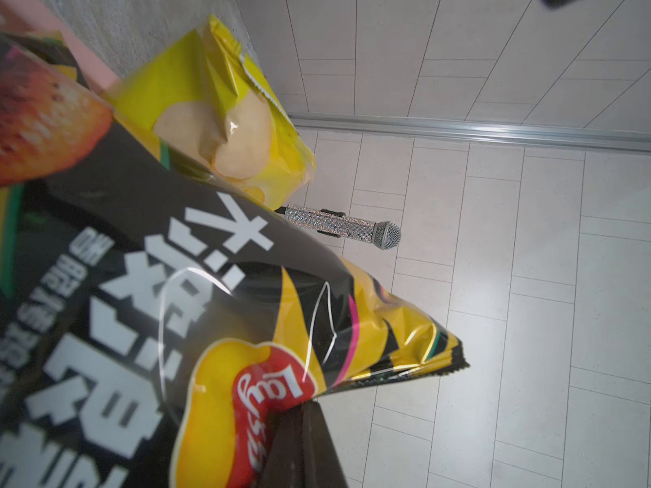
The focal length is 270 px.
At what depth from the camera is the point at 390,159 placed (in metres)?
0.73

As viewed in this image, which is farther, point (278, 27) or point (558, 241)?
point (558, 241)

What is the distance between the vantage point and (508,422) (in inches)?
24.20

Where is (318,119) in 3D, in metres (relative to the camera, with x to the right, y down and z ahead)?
(-0.022, -0.304, 0.734)

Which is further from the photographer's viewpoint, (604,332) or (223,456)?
(604,332)

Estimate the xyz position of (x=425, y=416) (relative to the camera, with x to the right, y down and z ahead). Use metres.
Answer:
(0.222, 0.364, 0.625)

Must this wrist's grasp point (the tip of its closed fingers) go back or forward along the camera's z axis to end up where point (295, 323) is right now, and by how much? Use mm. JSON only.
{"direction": "back", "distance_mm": 20}

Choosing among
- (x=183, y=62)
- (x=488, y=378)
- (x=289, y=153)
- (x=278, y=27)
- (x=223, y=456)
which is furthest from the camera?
(x=488, y=378)

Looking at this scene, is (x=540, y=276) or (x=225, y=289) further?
(x=540, y=276)

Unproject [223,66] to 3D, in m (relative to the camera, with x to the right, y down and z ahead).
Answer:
(-0.043, -0.069, 0.114)

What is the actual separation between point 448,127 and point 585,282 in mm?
443

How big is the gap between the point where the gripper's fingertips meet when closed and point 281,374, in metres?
0.03

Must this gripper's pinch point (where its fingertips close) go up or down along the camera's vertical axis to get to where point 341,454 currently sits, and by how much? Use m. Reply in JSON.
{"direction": "down", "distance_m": 0.399}

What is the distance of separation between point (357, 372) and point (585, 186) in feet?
2.84

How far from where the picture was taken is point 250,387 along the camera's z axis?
65 millimetres

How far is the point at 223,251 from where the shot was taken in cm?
6.7

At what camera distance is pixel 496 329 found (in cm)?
65.0

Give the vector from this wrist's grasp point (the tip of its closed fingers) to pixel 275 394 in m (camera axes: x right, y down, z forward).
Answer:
(-0.005, -0.018, -0.023)

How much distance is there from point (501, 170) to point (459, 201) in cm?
12.2

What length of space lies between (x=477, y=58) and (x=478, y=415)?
0.68 metres

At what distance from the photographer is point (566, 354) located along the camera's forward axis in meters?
0.63

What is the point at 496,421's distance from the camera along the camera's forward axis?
0.62 m

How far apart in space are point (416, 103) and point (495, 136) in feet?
0.71

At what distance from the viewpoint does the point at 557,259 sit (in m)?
0.67

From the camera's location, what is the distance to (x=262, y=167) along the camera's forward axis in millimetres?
152

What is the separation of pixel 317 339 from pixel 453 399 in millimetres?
694

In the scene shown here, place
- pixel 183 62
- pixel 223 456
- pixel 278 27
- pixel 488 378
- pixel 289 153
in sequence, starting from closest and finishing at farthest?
pixel 223 456, pixel 183 62, pixel 289 153, pixel 278 27, pixel 488 378
